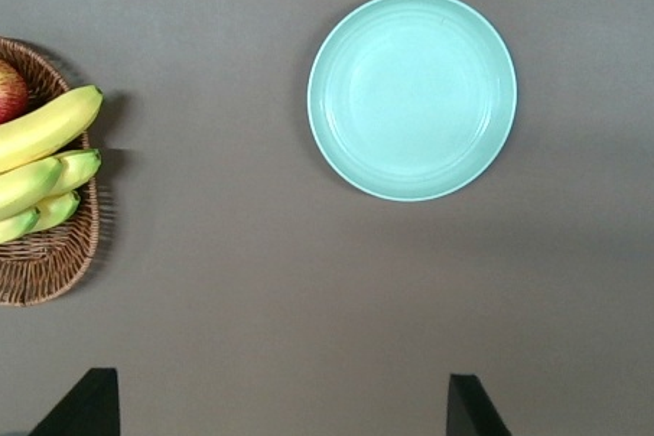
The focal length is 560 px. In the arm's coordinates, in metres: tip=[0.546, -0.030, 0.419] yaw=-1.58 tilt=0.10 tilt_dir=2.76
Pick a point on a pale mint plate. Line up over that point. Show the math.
Pale mint plate: at (412, 83)
Spot straight below the gripper: (324, 179)
Offset right in the picture ≈ 0.088 m
Offset up in the picture ≈ 0.097 m
Picture right, in the arm's axes = (cos(yaw), sin(yaw)) = (cos(-1.58), sin(-1.58)) = (-0.009, -1.000)
Picture up, in the arm's axes = (-sin(yaw), cos(yaw)) = (1.000, -0.009)
Move = offset right * picture right + offset up * picture up = 0.088 * (-0.009, -1.000) + 0.097 * (1.000, -0.009) = (0.096, -0.089) m
Target = tip + move = (0.546, -0.030) + (0.096, -0.089) = (0.642, -0.119) m
Distance to move = sqrt(0.096^2 + (-0.089)^2) = 0.131 m
Lined up to begin with (within 0.02 m)? 0.131 >= 0.02, so no
